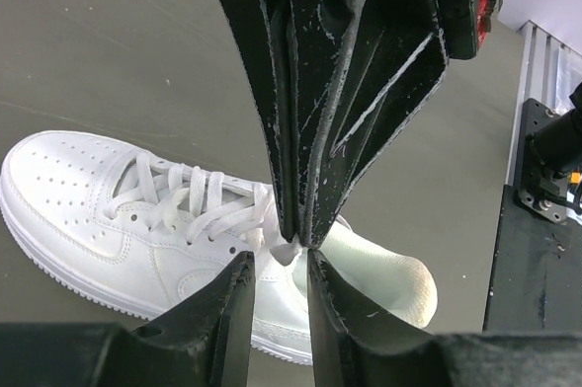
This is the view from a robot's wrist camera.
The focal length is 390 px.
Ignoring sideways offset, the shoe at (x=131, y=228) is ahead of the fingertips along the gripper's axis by 55 mm.
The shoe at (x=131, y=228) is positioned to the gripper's left.
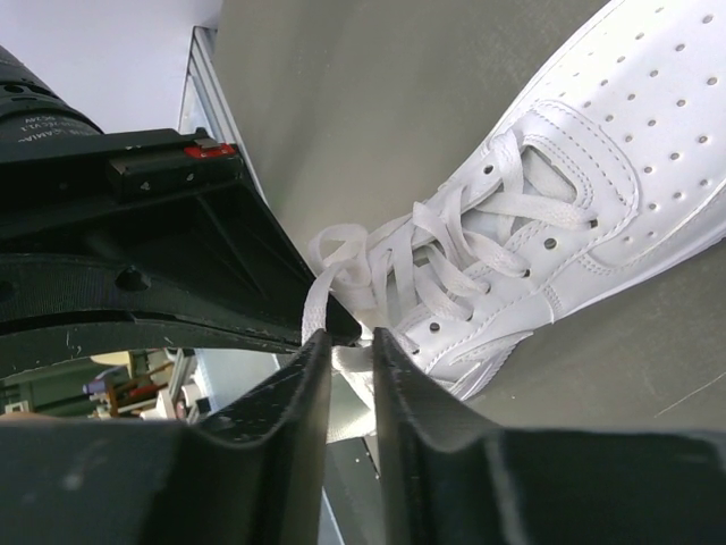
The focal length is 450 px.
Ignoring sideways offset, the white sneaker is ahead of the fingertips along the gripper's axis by 27 mm.
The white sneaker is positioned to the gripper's right.
